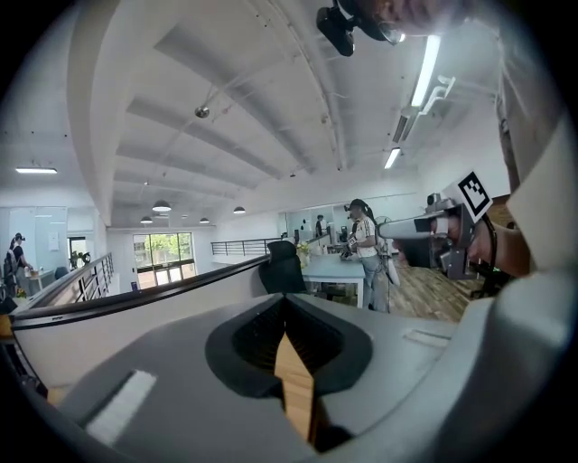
closest to lens, the spot at pixel (310, 143) or the spot at pixel (208, 134) ... The spot at pixel (208, 134)
closest between the spot at pixel (389, 205) and the spot at pixel (298, 177) ... The spot at pixel (389, 205)
the spot at pixel (215, 297) depth from viewpoint ... 0.68 m
